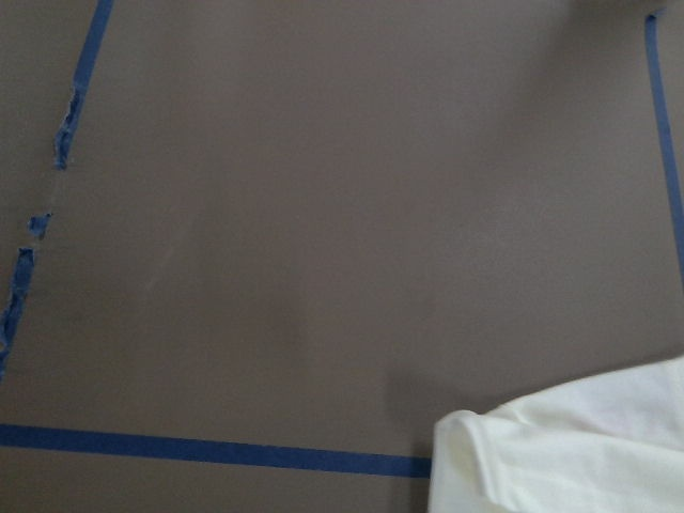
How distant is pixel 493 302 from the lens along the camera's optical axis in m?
0.296

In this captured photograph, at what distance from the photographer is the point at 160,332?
264mm

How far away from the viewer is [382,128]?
32.4 cm

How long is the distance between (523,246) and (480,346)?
0.237ft

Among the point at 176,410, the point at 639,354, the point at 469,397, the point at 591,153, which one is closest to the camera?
the point at 176,410

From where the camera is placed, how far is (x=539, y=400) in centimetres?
27.8

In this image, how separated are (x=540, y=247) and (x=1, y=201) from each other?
31.6 centimetres

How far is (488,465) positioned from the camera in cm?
26.3

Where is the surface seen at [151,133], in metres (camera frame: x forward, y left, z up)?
(0.300, 0.116, 0.076)

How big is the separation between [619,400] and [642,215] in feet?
0.417

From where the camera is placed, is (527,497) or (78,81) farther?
(78,81)

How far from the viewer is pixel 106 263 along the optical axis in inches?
10.69

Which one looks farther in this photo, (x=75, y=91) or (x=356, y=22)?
(x=356, y=22)

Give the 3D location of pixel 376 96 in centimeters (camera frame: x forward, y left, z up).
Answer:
(33.2, -2.3, 10.9)

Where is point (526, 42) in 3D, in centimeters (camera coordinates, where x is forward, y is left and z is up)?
(36.6, -13.6, 16.0)

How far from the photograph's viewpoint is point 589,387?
28.5 cm

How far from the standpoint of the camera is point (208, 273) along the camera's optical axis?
27.8cm

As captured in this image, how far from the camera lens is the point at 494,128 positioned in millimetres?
337

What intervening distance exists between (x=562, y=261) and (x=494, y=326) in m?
0.065

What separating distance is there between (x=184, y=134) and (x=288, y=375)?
15.8 centimetres

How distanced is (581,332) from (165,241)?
0.250 metres

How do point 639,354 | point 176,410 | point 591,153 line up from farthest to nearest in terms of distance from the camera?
1. point 591,153
2. point 639,354
3. point 176,410

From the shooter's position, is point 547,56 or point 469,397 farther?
point 547,56
